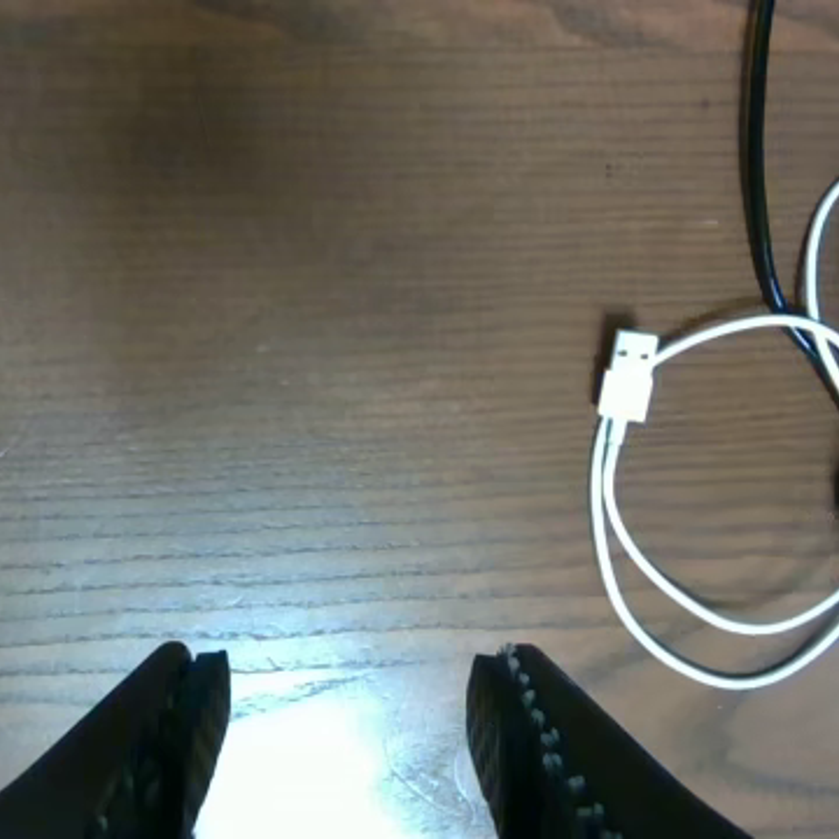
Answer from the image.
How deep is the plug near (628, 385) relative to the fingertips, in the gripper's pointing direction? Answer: About 0.141 m.
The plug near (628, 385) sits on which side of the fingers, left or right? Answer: Right, judging by the image.
